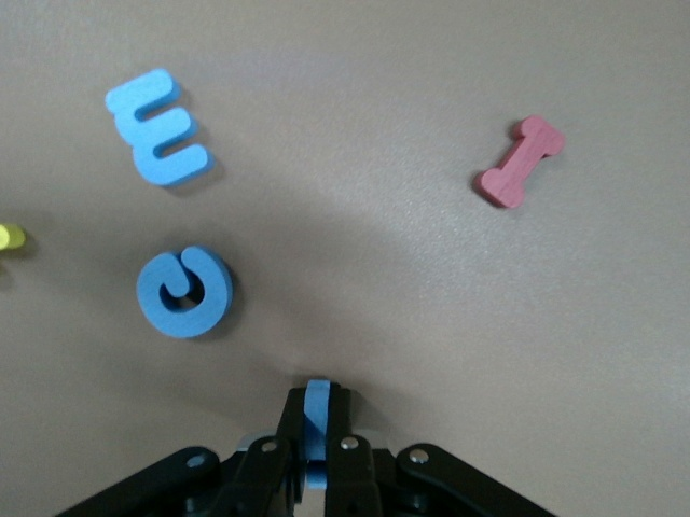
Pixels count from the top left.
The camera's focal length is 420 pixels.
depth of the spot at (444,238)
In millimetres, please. 155 millimetres.
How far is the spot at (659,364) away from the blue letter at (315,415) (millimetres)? 135 millimetres.
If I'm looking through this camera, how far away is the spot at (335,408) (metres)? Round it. 0.14 metres.
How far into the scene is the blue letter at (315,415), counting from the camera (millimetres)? 139 millimetres.
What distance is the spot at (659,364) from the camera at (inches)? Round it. 6 inches.
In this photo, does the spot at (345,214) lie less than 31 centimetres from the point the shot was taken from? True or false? True.
